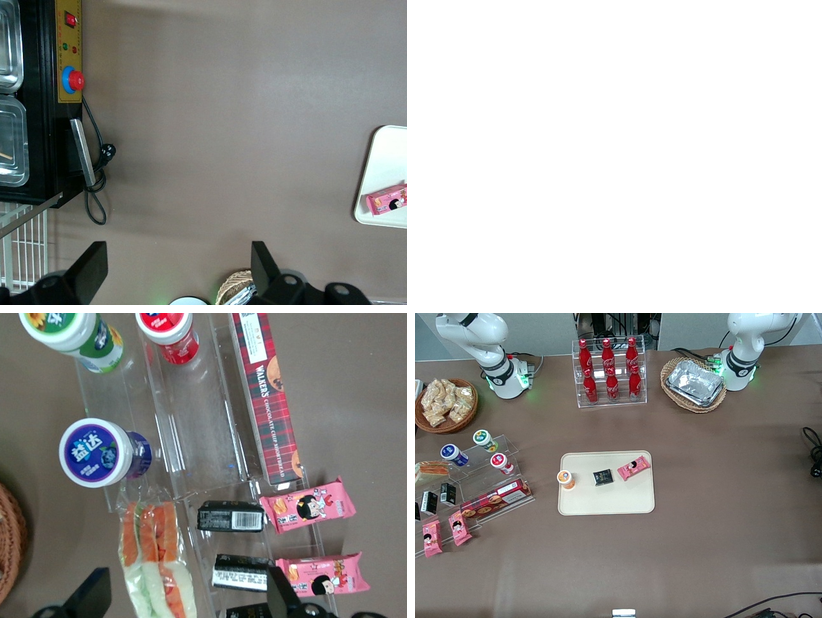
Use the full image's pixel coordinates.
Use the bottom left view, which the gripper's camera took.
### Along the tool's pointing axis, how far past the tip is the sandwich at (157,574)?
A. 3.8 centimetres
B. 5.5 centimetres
A

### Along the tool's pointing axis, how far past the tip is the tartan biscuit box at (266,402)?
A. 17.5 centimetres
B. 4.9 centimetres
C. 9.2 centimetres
A

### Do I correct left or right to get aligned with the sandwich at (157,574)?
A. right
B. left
B

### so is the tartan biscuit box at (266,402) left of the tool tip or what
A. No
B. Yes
A

